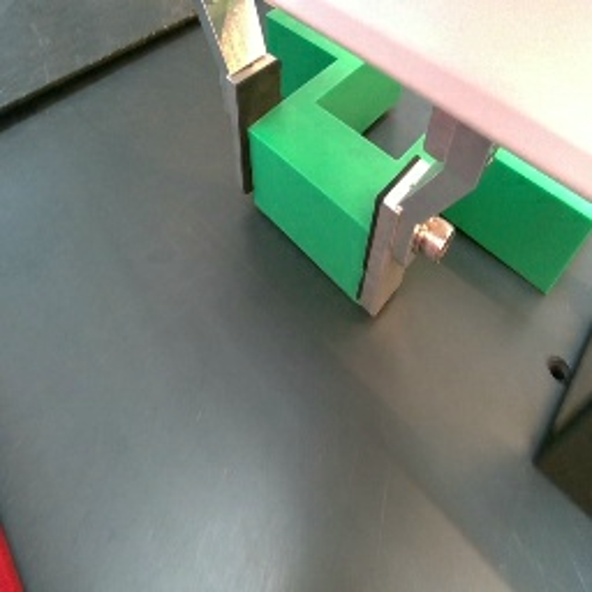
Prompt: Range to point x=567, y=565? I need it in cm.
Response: Looks like 9.7 centimetres.

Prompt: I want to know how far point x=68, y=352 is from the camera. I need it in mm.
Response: Its depth is about 133 millimetres.

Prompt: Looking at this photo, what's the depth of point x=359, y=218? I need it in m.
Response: It's roughly 0.131 metres from the lens.

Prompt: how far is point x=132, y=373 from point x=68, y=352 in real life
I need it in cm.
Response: Just about 2.7 centimetres.

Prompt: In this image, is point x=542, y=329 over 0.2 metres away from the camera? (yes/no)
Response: No

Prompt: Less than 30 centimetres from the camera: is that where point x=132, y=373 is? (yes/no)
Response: Yes

